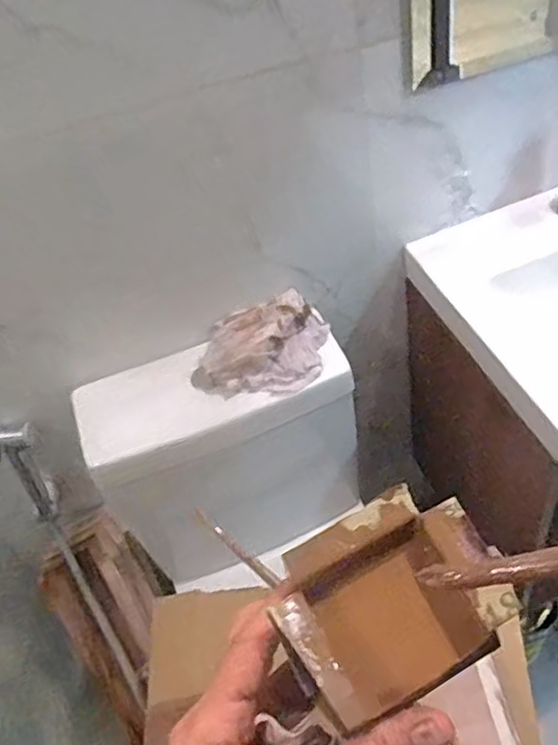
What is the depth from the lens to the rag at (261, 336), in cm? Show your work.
Edges: (191, 383), (328, 324)
Physical span parallel to the image plane ~ 21.3 cm
Span in pixels = sqrt((328 - 191)**2 + (383 - 324)**2) = 149 px
Focal length ~ 660 px
Distance from the camera = focal length * physical span / span in pixels = 660 * 21.3 / 149 = 94.3 cm
